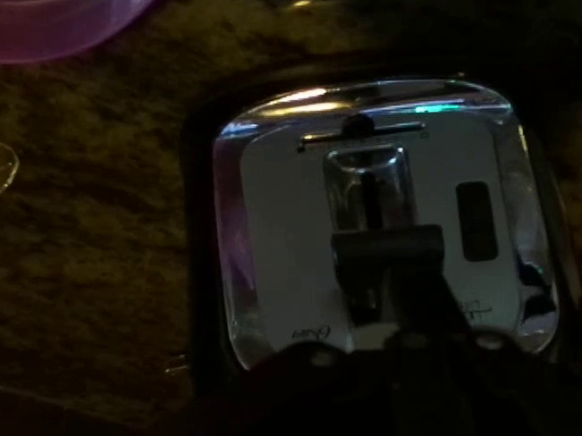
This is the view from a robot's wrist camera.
Q: Estimate the camera's range to the spot at <258, 210>. Answer in centimeters. Round it. Leave out the unit.
A: 27
Q: Estimate the camera's range to the spot at <128, 146>. Answer in centimeters. Round it. Leave out the unit.
A: 36
Q: Estimate the camera's range to the spot at <241, 18>. Answer in centimeters. Round it. Leave out the unit.
A: 30
Q: Estimate the camera's range to the spot at <529, 238>. Answer in centimeters. Round it. Leave out the unit.
A: 24
Q: Estimate the camera's range to the spot at <186, 312>. Answer in centimeters. Round it. Leave out the unit.
A: 48
Q: Estimate the camera's range to the spot at <476, 340>. Answer in centimeters. Round it. Leave out the unit.
A: 13
Q: How far is the spot at <128, 146> away from the spot at <241, 18>? Answer in centimeters. Round it. Leave out the unit.
A: 10
Q: camera to the spot at <562, 312> distance pls
Answer in centimeters. Round it. Leave out the unit.
A: 23
